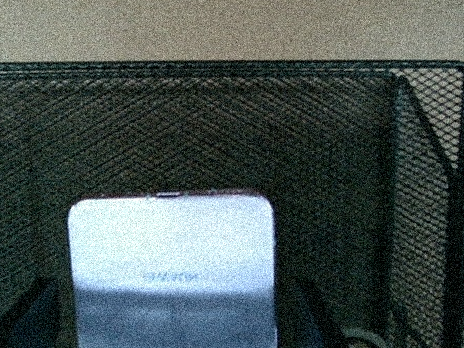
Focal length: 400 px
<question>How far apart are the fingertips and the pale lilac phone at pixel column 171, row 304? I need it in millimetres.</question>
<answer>24 mm</answer>
